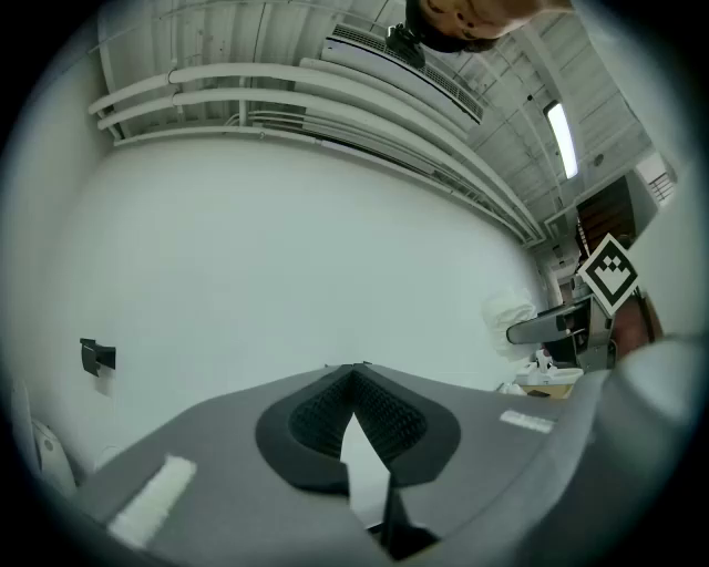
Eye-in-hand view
Looking from the camera, how much further away is pixel (358, 184) than pixel (318, 210)?

With pixel (318, 210) set to zero depth, pixel (358, 184) sits at 20.7 cm.

I want to know how far pixel (438, 344) is from the camera.

Relative to the camera, pixel (438, 344) sits at a depth of 86.7 cm.

What's the z-distance of pixel (388, 232) from the camera?

Pixel (388, 232) sits 102.1 cm from the camera.

Are the camera and pixel (361, 173) separated by more than 200 cm? (Y/N)

N.

What is the depth value of pixel (275, 145)?

The distance from the camera to pixel (275, 145) is 93.7 cm.

From where this photo was taken, how far away is pixel (389, 253)?

The photo places pixel (389, 253) at a depth of 95.9 cm.

What's the distance between pixel (389, 253) and pixel (361, 173)?

The estimated distance from pixel (361, 173) to pixel (389, 253) is 70.6 cm.

